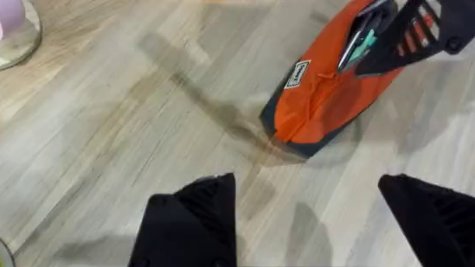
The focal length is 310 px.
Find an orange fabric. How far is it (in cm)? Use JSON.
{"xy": [319, 104], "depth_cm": 28.3}
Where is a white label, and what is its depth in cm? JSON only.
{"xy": [294, 82], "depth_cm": 33.4}
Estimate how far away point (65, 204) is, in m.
0.299
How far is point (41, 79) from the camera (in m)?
0.329
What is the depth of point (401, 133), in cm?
39.2
